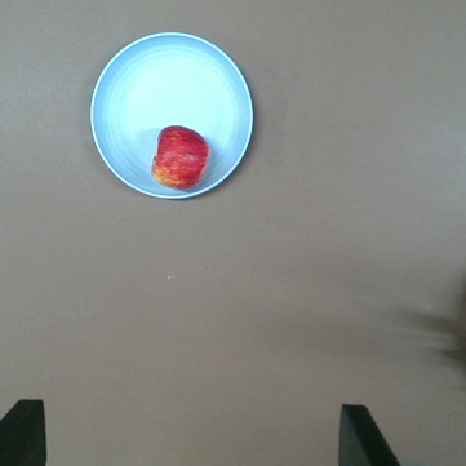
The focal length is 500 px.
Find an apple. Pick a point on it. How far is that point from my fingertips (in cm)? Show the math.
Where the fingertips would meet: pixel (193, 433), depth ≈ 16.4 cm
Apple: pixel (182, 158), depth ≈ 56.7 cm
Forward = object depth - fingertip depth = 56.7 - 16.4 = 40.3 cm
Right of the fingertips ≈ -3.7 cm
Down from the fingertips ≈ -16.0 cm
Total distance = √(forward² + right² + down²) = √(40.3² + (-3.7)² + (-16.0)²) = 43.5 cm
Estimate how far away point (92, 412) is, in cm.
69.1
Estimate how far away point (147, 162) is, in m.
0.63
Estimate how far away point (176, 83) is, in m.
0.62
